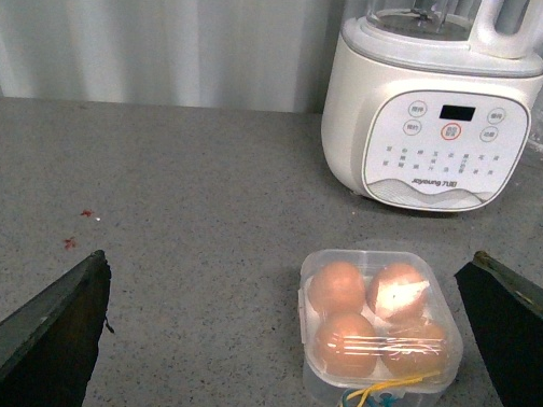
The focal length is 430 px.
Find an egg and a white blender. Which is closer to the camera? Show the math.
Egg: at (395, 296), depth ~ 31.2 cm
White blender: at (439, 73), depth ~ 38.9 cm
Compare the depths: 31.2 < 38.9
Answer: egg
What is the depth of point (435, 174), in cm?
43.2
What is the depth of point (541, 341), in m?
0.077
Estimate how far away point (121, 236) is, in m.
0.426
